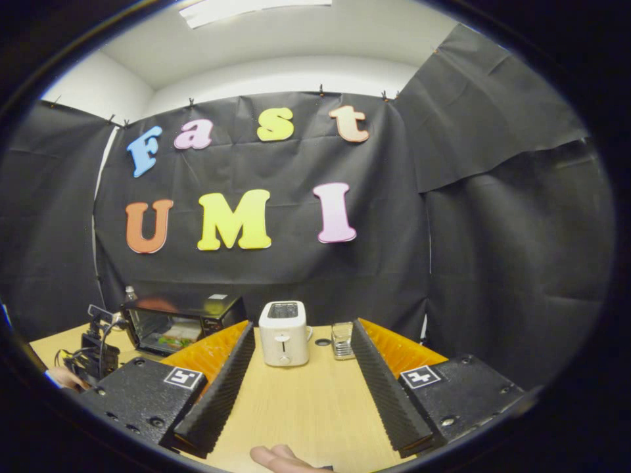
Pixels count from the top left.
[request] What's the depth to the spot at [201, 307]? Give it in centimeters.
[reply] 48.6
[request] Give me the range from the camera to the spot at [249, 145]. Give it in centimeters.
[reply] 92.2
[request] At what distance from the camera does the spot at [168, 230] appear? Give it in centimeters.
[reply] 83.2
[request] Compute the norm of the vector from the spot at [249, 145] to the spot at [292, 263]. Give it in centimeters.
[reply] 68.3
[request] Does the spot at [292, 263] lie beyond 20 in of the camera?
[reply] yes
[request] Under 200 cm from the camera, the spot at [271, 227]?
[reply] yes
